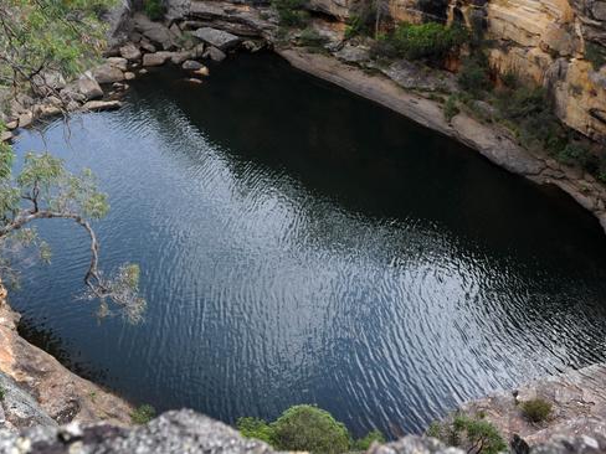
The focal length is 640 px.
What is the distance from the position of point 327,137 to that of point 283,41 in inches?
527

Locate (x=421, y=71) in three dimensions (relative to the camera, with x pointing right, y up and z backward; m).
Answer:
(7.61, 10.00, -40.54)

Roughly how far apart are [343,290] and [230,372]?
569cm

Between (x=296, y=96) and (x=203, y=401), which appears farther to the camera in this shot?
(x=296, y=96)

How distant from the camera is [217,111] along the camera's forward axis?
131 ft

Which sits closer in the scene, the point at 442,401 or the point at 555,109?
the point at 442,401

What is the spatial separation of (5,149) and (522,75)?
27.8m

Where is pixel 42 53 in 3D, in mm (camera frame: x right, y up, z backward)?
(-6274, 4187, -15731)

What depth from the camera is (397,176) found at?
33.1 m

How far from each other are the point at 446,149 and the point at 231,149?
1215 cm

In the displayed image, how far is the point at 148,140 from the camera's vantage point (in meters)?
35.1

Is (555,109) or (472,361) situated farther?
(555,109)

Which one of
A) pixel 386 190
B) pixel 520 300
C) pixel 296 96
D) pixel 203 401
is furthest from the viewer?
pixel 296 96

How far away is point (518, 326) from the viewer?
22203 mm

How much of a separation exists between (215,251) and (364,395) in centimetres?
895

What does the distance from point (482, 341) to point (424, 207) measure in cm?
979

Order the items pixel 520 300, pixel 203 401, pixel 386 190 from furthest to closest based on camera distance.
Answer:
pixel 386 190 > pixel 520 300 > pixel 203 401

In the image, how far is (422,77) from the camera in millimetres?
40256

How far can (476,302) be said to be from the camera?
2342cm

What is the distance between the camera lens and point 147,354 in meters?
20.9

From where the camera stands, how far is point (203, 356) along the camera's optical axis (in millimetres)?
20848

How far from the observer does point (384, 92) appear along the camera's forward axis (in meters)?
41.2

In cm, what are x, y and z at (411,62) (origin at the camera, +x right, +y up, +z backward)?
(705, 1067, -4098)
